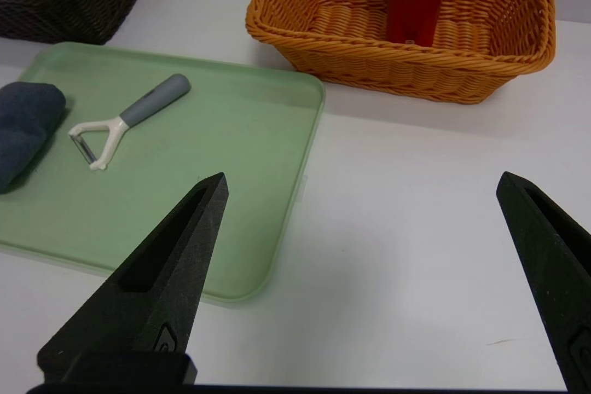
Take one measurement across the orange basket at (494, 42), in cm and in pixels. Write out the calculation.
Real span: about 26.0 cm
Opposite edges: (279, 51), (554, 51)
Apparent span = 554 - 279 = 275 px
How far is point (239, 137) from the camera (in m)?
0.390
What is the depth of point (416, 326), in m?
0.294
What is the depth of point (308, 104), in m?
0.408
